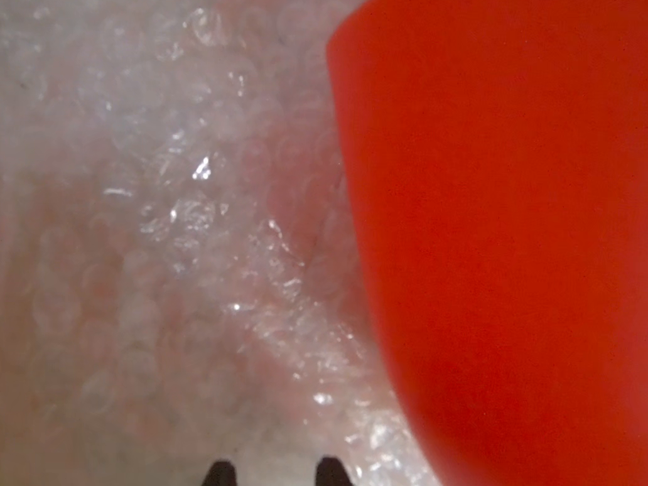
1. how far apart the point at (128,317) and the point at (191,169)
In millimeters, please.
~37mm.
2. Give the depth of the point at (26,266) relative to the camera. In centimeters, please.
~9.0cm.
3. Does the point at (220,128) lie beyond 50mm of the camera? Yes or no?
Yes.
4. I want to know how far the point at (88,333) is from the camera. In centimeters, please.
~9.5cm.
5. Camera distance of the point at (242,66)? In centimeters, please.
~10.0cm.
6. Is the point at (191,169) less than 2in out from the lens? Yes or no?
No.
